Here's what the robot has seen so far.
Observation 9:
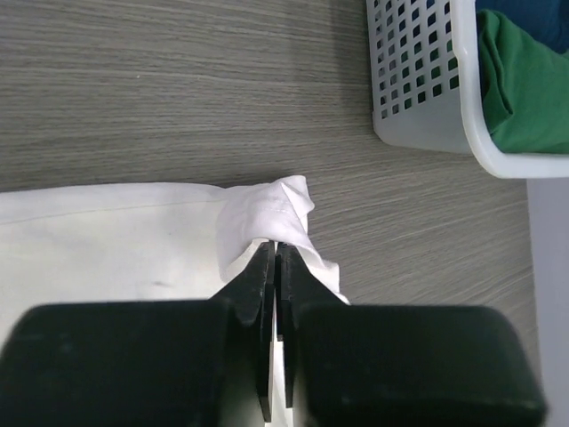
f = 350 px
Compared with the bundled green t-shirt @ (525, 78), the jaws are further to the left in the image.
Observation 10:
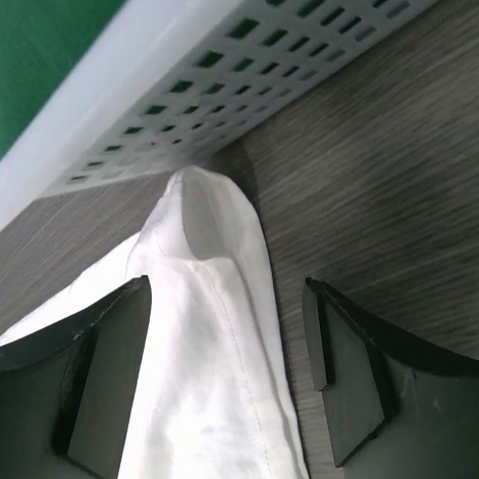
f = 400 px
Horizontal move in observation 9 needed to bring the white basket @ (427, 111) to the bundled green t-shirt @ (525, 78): right.
